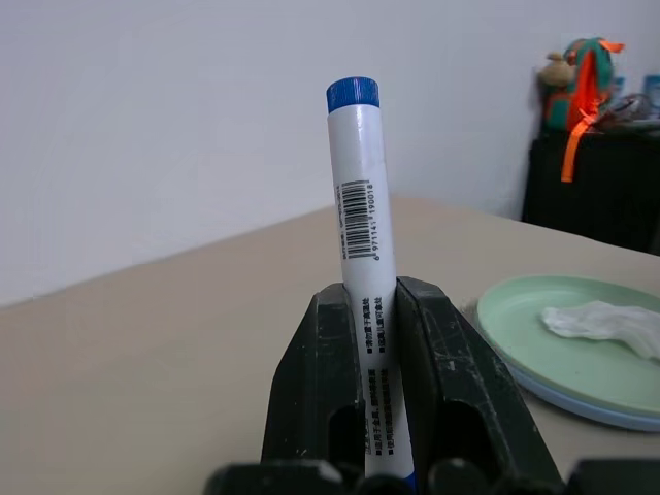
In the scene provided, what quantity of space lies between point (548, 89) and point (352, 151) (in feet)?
3.724

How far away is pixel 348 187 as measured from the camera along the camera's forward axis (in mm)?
94

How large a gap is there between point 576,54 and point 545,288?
0.822 m

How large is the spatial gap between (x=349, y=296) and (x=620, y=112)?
1162 mm

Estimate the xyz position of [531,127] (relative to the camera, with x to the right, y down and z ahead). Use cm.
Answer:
(50.8, -30.9, 103.3)

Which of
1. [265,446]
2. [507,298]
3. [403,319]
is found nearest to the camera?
[265,446]

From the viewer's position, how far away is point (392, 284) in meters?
0.092

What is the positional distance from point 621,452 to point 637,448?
0.013 m

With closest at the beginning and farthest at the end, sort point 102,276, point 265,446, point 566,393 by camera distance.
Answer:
point 265,446, point 566,393, point 102,276

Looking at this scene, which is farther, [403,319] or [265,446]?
[403,319]

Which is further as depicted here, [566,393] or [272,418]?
[566,393]

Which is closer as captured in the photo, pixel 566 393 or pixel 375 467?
pixel 375 467

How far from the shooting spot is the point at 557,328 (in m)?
0.357

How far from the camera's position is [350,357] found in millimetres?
66

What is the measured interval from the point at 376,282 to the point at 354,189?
2.2 centimetres

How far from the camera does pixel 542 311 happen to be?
0.379m

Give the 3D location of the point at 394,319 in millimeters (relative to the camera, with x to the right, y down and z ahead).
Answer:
(14, 16, 91)

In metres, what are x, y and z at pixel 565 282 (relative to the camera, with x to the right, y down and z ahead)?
(0.237, 0.034, 0.412)

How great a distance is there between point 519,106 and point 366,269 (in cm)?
105.1

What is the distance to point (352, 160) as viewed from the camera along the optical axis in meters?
0.094

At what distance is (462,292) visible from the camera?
1.467 ft

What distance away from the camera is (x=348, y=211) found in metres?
0.094

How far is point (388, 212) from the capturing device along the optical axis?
3.77 inches
